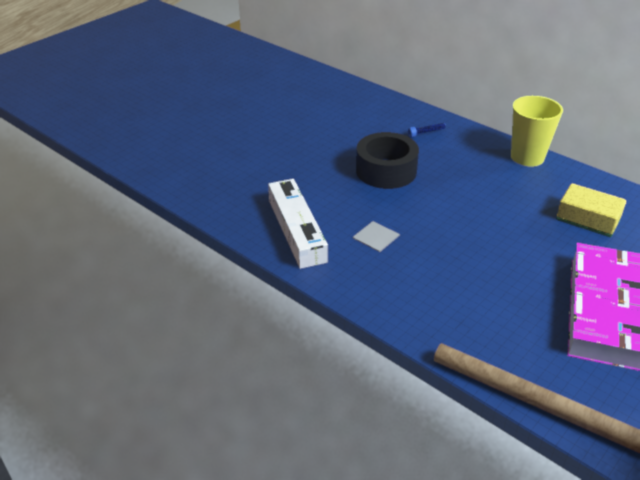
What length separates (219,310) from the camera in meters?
2.289

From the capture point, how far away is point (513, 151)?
1.293 meters

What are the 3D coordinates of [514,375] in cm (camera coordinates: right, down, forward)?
(24.0, 16.7, 89.1)

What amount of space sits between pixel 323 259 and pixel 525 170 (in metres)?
0.435

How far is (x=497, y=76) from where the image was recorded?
1693 mm

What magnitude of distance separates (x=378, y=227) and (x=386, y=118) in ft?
1.147

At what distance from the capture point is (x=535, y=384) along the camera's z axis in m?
0.881

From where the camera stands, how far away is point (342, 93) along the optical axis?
150.3 cm

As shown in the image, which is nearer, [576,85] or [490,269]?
[490,269]

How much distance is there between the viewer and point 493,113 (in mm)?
1751

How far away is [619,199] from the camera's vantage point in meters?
1.144

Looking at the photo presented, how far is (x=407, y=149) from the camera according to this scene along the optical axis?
1.265 metres

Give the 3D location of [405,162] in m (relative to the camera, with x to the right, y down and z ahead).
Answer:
(0.144, -0.130, 1.215)

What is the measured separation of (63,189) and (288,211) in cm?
192.9

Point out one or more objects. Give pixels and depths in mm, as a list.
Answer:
- cup (533, 130): 1233 mm
- bolt (425, 129): 1366 mm

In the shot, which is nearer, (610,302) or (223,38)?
(610,302)

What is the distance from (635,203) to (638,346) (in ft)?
1.215

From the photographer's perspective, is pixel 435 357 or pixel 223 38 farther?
pixel 223 38
